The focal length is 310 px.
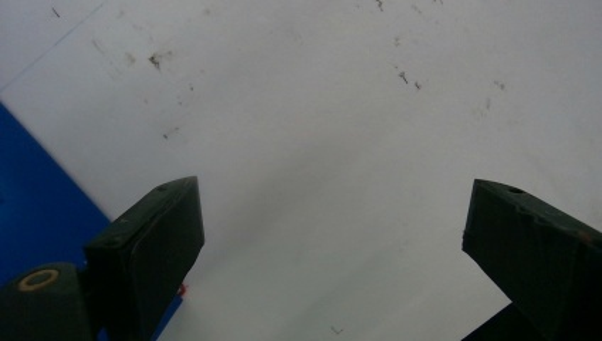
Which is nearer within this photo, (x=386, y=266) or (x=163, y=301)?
(x=163, y=301)

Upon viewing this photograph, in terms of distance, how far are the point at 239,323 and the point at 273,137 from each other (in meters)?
0.119

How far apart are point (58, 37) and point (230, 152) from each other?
0.375 feet

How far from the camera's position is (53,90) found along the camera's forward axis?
0.571 ft

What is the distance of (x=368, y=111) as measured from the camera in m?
0.184

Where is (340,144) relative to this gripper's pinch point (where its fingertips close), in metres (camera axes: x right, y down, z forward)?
(0.014, -0.023, 0.072)

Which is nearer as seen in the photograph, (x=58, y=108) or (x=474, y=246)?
(x=474, y=246)

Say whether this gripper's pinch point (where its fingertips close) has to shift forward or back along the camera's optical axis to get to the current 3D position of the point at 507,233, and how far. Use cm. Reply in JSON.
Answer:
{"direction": "back", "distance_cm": 3.7}

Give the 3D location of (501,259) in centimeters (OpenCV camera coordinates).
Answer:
(5.1, 2.3, 7.8)

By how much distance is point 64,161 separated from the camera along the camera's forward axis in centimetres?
17.9

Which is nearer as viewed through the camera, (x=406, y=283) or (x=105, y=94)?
(x=105, y=94)

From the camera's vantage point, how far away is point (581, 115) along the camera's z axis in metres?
0.193

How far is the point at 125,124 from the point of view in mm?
178

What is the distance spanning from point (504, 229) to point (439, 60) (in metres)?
0.137

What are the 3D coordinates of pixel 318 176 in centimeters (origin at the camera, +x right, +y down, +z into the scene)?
(1.1, 0.4, 18.7)

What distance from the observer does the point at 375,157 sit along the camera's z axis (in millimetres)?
187

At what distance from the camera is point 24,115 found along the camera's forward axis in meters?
0.175

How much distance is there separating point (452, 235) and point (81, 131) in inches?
9.18

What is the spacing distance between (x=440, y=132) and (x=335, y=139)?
0.065 meters

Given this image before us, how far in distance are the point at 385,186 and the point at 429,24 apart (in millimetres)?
99

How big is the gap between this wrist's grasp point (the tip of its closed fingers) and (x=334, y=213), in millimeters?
79

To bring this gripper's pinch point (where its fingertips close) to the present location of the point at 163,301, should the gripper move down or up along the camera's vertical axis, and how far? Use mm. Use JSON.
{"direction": "down", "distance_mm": 24}

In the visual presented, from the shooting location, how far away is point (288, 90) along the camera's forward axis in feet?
0.593

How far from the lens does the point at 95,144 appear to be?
7.03 inches

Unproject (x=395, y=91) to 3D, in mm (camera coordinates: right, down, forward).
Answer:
(56, -47, 184)
